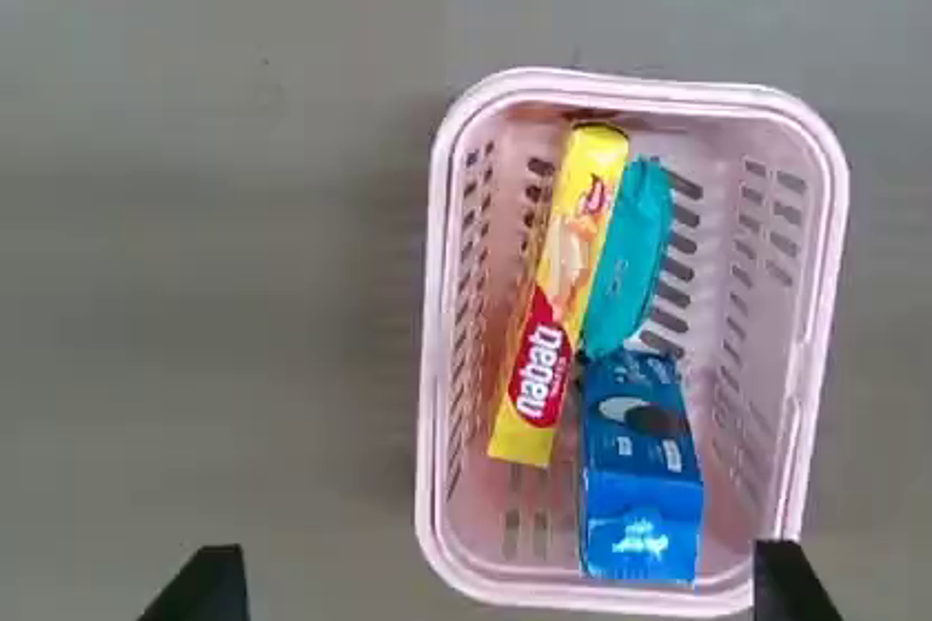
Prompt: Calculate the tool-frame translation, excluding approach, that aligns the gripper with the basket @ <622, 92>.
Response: 0.04 m to the right; 0.10 m up.

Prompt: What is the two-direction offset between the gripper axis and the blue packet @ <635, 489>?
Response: 0.05 m to the right; 0.09 m down.

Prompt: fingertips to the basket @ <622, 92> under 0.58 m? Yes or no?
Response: Yes.

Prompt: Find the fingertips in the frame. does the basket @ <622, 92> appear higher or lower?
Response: Higher.

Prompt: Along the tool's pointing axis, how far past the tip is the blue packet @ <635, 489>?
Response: 0.25 m.

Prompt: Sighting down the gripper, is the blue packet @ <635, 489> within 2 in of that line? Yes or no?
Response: No.

